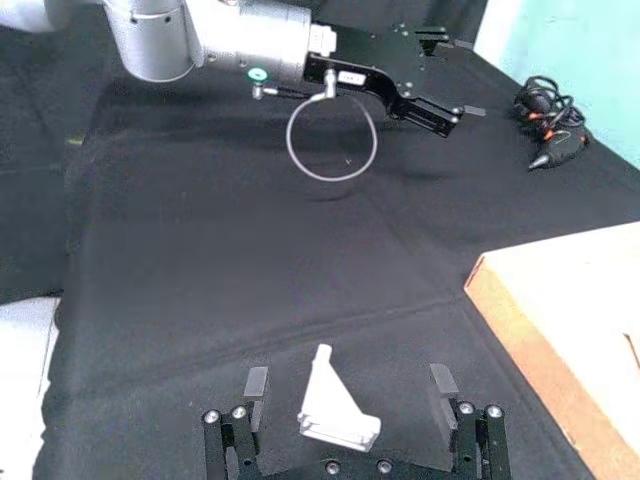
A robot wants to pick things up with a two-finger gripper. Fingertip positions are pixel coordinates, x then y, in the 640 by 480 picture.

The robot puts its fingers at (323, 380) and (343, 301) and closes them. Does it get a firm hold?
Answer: No

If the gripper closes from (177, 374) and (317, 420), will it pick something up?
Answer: No

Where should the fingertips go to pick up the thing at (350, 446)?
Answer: [[281, 403], [386, 422]]

